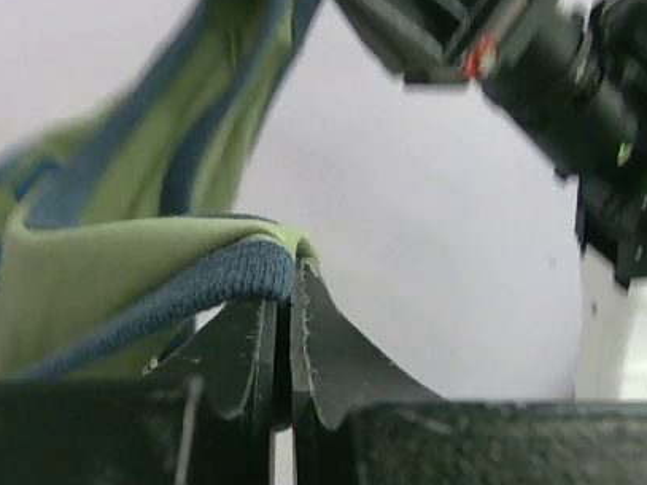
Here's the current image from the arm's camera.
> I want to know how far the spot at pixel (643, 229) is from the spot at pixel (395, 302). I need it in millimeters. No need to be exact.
420 mm
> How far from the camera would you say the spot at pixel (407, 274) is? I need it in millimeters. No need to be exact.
735 mm
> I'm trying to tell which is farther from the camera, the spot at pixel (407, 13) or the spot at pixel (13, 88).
the spot at pixel (13, 88)
